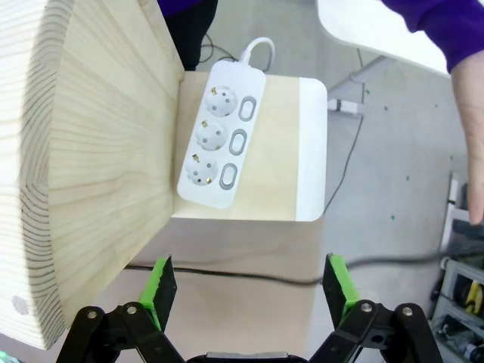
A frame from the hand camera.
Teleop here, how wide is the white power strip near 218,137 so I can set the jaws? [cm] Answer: Close to 6.7 cm.
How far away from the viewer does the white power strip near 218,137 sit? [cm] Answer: It's roughly 31.6 cm from the lens.
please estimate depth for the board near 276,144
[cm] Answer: Roughly 36.1 cm from the viewpoint.
